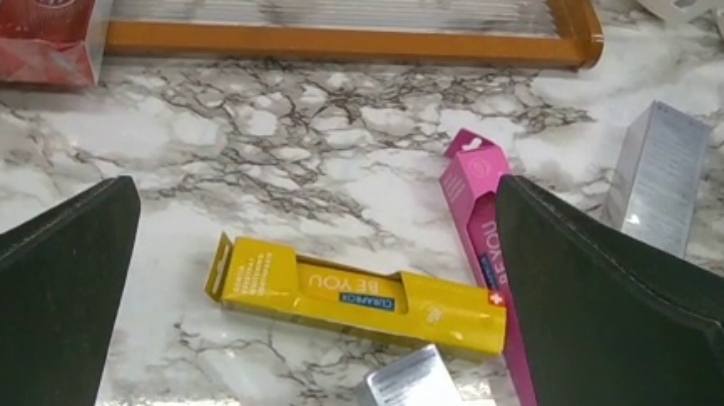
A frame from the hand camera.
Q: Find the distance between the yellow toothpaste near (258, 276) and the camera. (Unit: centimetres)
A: roughly 35.8 cm
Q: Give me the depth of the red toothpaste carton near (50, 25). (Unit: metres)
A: roughly 0.388 m
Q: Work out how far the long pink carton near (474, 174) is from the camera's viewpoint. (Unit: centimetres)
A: roughly 41.5 cm
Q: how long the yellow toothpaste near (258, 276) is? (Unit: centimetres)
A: roughly 16.7 cm
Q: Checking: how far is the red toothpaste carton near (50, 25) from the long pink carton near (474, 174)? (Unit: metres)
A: roughly 0.274 m
